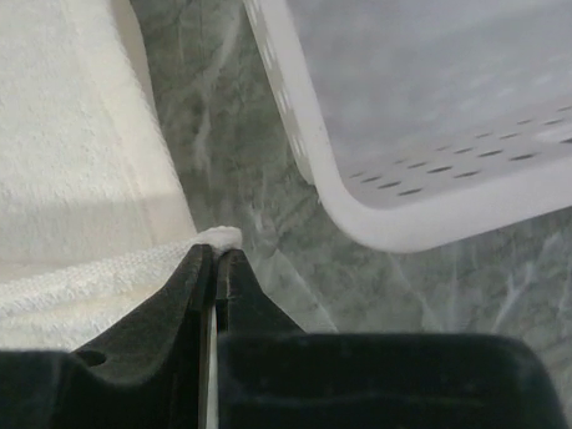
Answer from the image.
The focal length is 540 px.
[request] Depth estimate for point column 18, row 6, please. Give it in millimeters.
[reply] 170
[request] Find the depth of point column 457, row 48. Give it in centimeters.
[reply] 20.0
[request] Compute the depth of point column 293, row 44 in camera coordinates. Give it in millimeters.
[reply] 117
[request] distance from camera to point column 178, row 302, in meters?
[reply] 0.099
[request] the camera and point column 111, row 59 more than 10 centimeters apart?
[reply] Yes
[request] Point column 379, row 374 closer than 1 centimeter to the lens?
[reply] No
